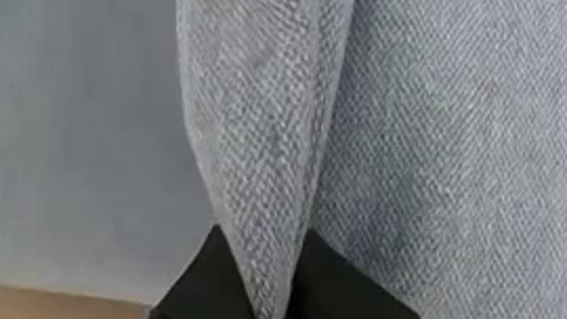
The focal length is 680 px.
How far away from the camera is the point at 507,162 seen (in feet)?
0.448

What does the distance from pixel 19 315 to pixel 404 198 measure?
10.2 centimetres

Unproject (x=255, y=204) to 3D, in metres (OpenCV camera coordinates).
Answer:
(-0.004, 0.006, 0.089)

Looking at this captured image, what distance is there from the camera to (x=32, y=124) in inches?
6.47

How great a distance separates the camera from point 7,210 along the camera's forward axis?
0.163 m

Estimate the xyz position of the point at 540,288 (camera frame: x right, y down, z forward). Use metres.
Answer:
(0.047, 0.024, 0.135)

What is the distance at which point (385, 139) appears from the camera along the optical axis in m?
0.130

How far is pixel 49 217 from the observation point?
16.3 centimetres

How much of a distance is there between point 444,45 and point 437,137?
0.019 m

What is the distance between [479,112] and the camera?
13.6 centimetres

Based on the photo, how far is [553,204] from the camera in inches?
5.47

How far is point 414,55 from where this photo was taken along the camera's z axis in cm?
13.4

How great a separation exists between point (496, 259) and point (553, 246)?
1.3cm

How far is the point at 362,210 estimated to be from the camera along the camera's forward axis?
12.7 cm

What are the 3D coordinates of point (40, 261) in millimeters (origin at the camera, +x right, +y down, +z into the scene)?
(-60, 25, 161)

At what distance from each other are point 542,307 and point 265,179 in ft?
0.233

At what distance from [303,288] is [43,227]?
99 millimetres
